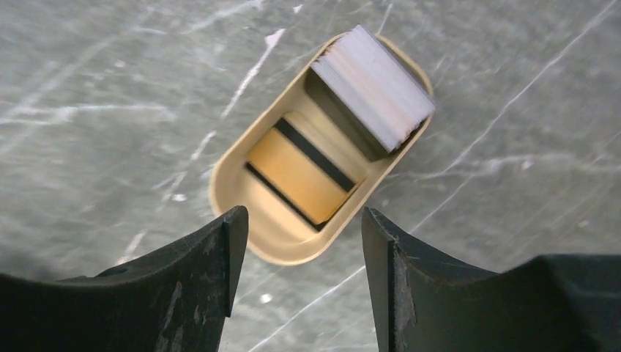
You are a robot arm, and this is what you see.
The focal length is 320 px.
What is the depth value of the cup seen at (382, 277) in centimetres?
Cup not visible

Estimate the true distance between the tan oval tray seen at (234, 183) and point (2, 141). In centimetres, please.
19.7 cm

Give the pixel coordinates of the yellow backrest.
Yellow backrest not found

I'd like the distance from the camera to point (214, 212). In centimetres, please.
27.1 cm

